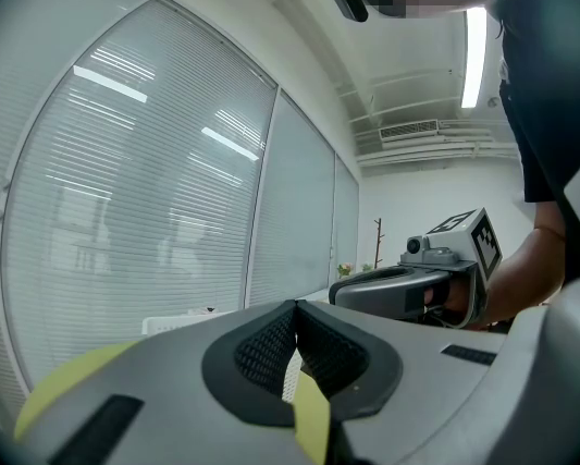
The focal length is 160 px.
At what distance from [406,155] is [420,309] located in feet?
9.257

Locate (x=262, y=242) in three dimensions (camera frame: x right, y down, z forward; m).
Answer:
(-0.162, 0.059, 0.970)

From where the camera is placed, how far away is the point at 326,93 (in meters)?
1.604

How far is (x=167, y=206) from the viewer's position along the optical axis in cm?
57.1

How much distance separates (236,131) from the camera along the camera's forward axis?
2.588 feet

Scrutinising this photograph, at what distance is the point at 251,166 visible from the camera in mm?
891

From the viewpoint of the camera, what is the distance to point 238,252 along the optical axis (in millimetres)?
856

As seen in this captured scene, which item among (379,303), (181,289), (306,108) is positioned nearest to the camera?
(379,303)

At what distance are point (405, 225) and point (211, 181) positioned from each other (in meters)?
2.603

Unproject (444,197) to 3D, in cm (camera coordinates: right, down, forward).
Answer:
(238.0, -49.9, 191.7)

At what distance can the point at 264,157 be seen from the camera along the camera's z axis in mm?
939

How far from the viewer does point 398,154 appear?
203.9cm

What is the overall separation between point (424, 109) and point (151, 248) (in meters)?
3.340

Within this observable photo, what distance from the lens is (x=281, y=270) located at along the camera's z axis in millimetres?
1108

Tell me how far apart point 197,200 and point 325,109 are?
1.766 m

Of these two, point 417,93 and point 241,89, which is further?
point 417,93

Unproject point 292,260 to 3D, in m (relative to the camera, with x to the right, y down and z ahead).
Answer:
(0.015, 0.209, 1.198)

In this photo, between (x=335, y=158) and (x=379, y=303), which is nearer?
(x=379, y=303)

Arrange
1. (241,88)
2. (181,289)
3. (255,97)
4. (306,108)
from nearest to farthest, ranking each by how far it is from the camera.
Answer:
(181,289), (241,88), (255,97), (306,108)

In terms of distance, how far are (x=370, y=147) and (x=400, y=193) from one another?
93.3 cm

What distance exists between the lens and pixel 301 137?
126.0 cm

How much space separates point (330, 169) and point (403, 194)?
4.943 ft

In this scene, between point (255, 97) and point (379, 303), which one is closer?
point (379, 303)
